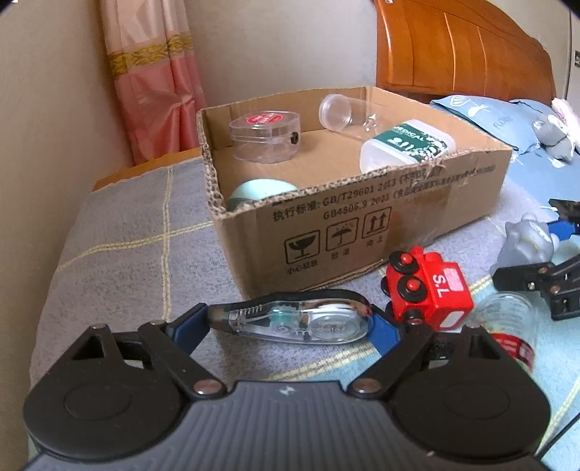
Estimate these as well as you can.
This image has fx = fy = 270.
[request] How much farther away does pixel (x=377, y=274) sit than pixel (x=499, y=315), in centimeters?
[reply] 7.3cm
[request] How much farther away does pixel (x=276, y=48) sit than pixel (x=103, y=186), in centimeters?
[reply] 47.8cm
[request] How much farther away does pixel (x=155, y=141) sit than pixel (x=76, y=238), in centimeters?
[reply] 38.6cm
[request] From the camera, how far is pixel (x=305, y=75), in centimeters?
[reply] 89.1cm
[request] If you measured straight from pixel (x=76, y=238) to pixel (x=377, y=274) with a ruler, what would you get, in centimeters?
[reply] 29.6cm
